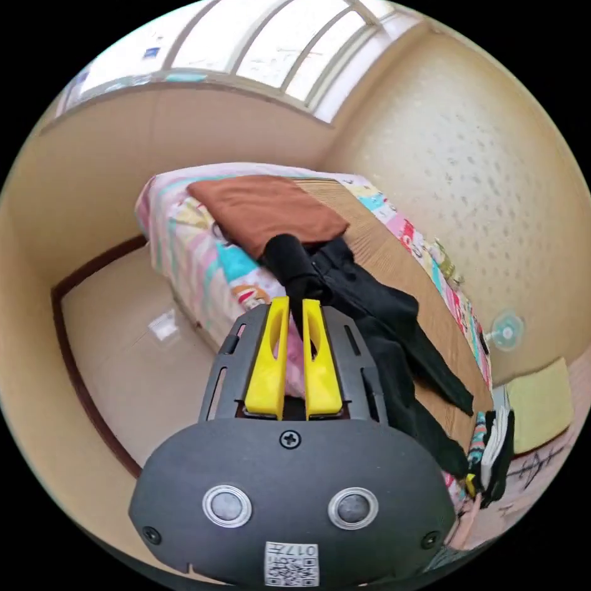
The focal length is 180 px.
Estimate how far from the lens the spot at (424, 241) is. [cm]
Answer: 145.6
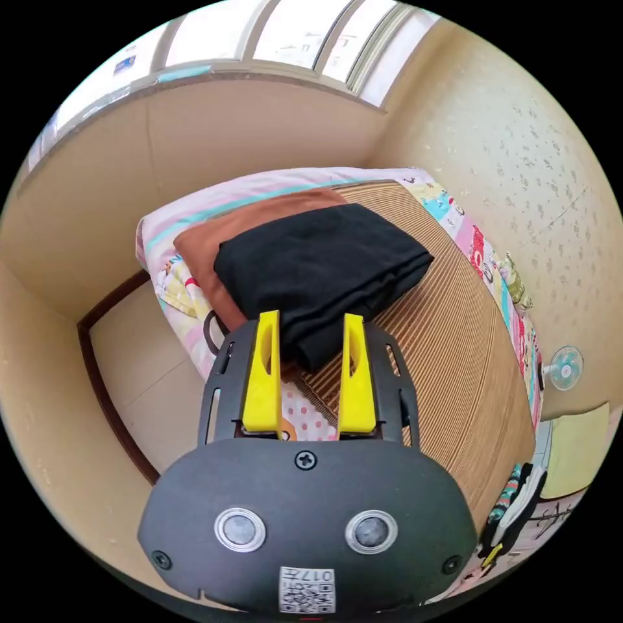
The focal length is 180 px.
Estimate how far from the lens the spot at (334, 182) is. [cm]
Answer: 45.0
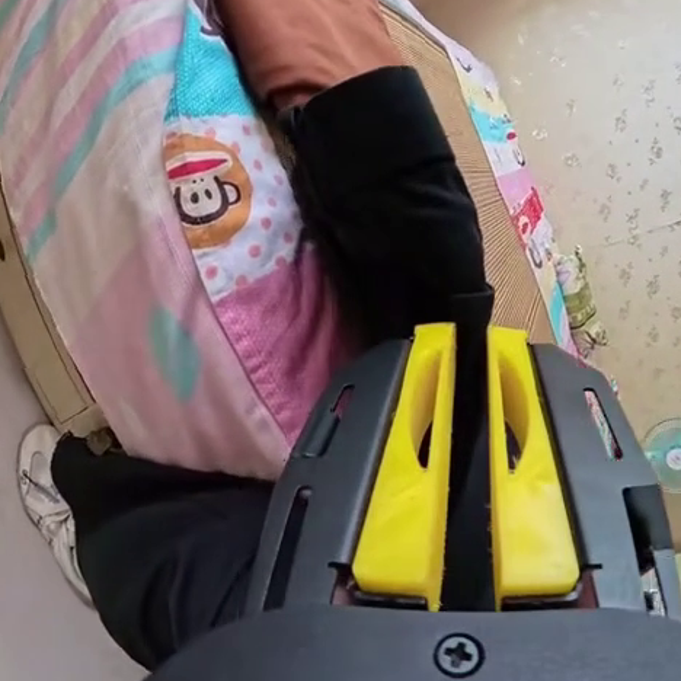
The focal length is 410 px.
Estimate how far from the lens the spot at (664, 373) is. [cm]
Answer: 185.5
